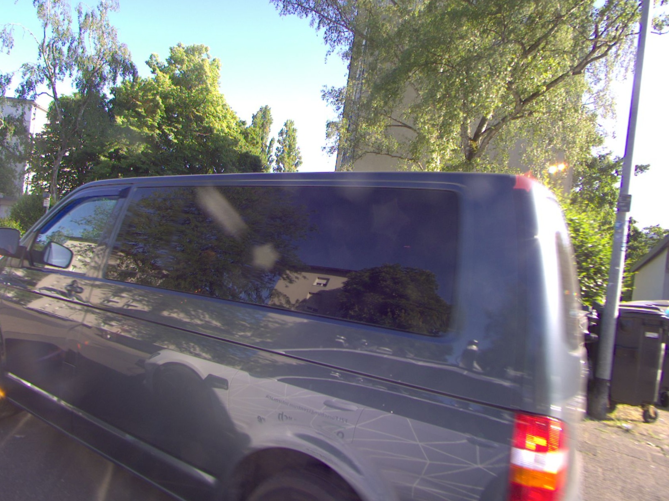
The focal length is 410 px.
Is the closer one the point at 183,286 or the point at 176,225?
the point at 176,225

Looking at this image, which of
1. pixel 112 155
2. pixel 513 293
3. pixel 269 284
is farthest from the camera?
pixel 112 155

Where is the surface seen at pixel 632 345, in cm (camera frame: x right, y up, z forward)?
(353, -109, 507)

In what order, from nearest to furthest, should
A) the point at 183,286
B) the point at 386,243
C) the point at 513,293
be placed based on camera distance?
the point at 513,293 < the point at 386,243 < the point at 183,286

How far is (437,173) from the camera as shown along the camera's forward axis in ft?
5.36

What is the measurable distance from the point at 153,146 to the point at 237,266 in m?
37.5

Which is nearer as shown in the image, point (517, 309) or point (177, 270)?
point (517, 309)

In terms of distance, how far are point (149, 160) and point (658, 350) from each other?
3563 centimetres

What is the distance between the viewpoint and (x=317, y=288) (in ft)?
5.81

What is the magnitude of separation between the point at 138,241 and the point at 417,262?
1.81 metres

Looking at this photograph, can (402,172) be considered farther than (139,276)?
No

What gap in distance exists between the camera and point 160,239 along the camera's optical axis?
8.15 feet

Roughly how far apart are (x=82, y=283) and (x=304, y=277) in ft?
5.03

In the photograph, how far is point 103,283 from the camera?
7.80ft

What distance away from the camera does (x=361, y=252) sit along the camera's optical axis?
1719 mm

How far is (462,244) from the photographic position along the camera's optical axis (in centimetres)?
147

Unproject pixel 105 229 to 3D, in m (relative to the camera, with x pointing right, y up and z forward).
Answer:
(-1.41, 0.12, 2.46)

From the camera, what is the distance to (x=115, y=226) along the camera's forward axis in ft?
8.22

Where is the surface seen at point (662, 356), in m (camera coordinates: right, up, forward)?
(3.78, -1.19, 4.95)

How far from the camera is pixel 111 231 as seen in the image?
7.93ft

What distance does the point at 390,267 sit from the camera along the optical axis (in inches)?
63.5

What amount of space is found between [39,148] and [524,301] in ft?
81.7

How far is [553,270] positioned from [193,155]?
1470 inches
